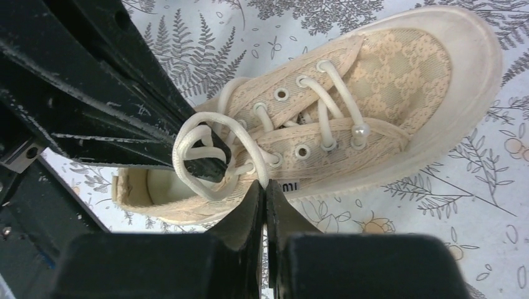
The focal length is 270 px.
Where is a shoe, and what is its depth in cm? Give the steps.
Pixel: (403, 78)
Edge pixels: (123, 208), (501, 53)
Apparent span = √((501 - 123)² + (208 - 53)²) = 409 px
Physical span ≈ 22.1 cm
Depth = focal length × physical span / apparent span = 270 × 22.1 / 409 = 14.6 cm
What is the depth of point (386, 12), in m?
0.20
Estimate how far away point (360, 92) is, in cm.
17.1
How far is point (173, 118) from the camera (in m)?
0.12
